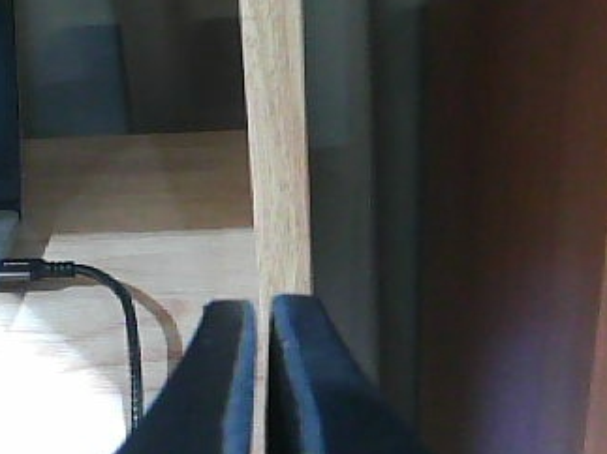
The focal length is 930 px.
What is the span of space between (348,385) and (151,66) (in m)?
0.594

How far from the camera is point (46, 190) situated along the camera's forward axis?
0.552 meters

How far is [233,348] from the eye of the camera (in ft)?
0.333

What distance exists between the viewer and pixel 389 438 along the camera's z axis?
0.087 meters

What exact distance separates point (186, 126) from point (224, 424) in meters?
0.607

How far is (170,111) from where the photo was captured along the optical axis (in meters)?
0.677

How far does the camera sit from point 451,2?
69.2 cm

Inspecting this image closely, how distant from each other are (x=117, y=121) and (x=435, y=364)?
1.155 feet

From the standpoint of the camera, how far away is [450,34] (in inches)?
27.69

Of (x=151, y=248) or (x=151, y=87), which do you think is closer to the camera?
(x=151, y=248)

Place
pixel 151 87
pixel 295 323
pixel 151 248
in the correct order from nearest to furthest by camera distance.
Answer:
pixel 295 323
pixel 151 248
pixel 151 87

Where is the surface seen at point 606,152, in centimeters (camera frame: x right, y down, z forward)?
(13.4, -3.4, 42.1)

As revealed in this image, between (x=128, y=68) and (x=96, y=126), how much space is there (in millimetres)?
51

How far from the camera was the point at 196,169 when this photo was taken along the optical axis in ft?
1.835

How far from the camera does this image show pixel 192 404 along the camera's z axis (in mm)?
90

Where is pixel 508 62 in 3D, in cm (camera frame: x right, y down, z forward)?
(13.1, -10.5, 59.5)

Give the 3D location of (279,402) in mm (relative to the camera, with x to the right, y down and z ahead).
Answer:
(-3, 19, 103)

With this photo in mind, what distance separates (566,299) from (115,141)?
0.309 meters

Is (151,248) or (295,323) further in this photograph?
(151,248)

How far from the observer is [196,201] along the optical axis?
1.715ft

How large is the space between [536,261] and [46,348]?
0.264 m

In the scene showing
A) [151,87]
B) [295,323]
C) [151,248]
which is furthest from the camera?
[151,87]
